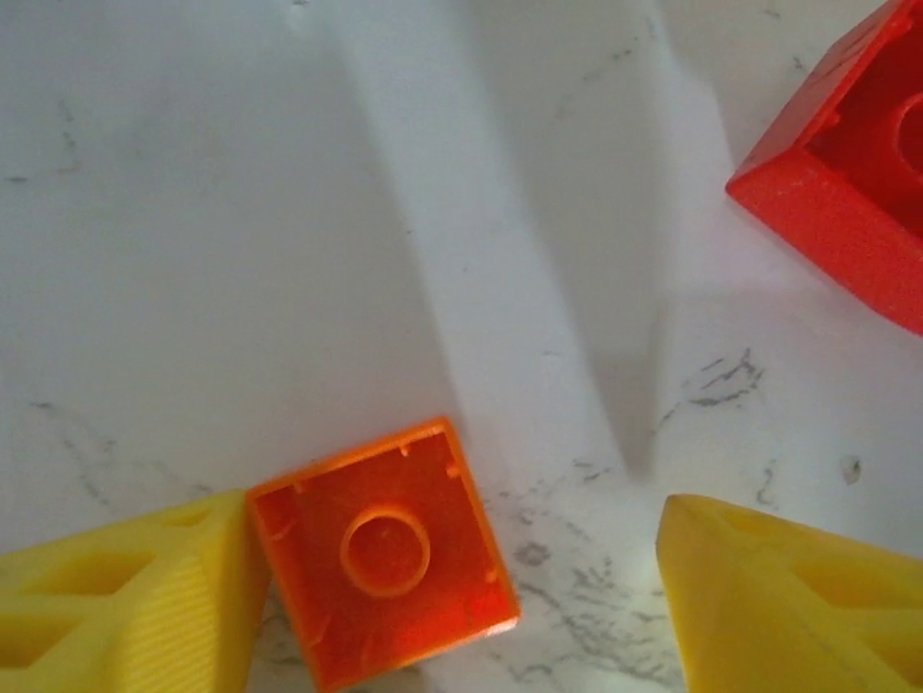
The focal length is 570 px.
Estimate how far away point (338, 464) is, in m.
0.085
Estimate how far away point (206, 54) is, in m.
0.095
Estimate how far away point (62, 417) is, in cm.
9.4
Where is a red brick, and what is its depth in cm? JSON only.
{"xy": [850, 173], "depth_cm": 7.6}
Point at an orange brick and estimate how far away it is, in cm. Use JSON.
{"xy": [388, 556], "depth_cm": 8.5}
